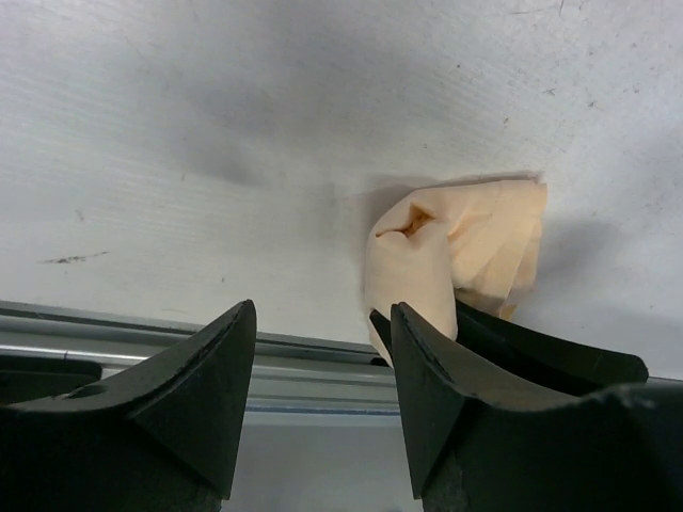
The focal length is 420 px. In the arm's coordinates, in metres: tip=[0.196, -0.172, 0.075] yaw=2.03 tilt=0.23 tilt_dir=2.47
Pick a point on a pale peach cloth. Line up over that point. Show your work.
Pale peach cloth: pixel (465, 239)
Going straight down, the gripper lands at: (301, 200)
Offset right in the picture ≈ 0.081 m
Offset up in the picture ≈ -0.026 m
Picture right, in the arm's axes = (cos(yaw), sin(yaw)) = (cos(2.03), sin(2.03)) = (-0.443, 0.896)
Picture up, in the arm's axes = (-sin(yaw), cos(yaw)) = (-0.896, -0.443)
Move = offset right × picture right + offset up × picture up = 0.081 × (-0.443, 0.896) + (-0.026) × (-0.896, -0.443) = (-0.013, 0.084) m
New position = tip + move = (0.196, -0.172) + (-0.013, 0.084) = (0.183, -0.088) m
Length of the move = √((-0.013)² + 0.084²) = 0.085 m
Already lined up (within 0.02 m)? 0.085 ≥ 0.02, so no
